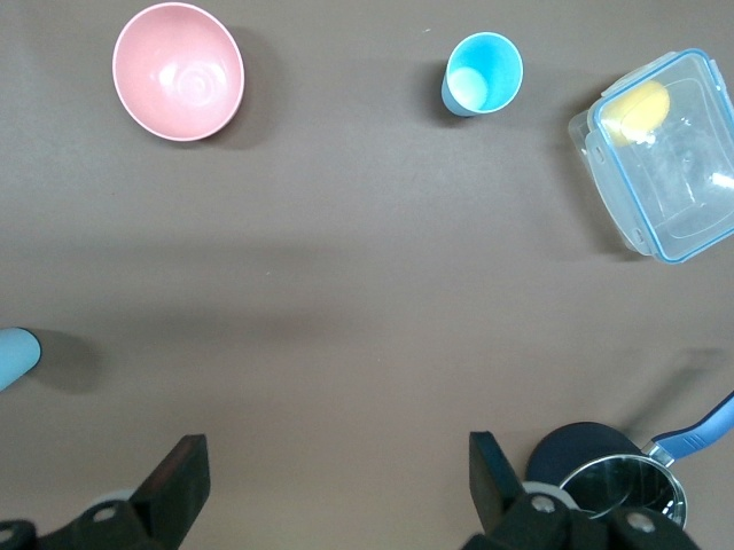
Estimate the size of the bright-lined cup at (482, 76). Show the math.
Real size ≈ 9.0 cm
Opposite edges: (482, 32), (482, 114)
Apparent size = 114 − 32 = 82 px
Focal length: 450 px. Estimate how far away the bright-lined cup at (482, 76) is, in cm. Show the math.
Distance = focal length × real size ÷ apparent size = 450 × 9.0 ÷ 82 = 49.4 cm
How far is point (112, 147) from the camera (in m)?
0.514
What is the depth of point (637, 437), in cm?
60.6
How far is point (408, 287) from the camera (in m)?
0.556
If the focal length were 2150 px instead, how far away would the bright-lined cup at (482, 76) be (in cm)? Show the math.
Distance = focal length × real size ÷ apparent size = 2150 × 9.0 ÷ 82 = 236.0 cm
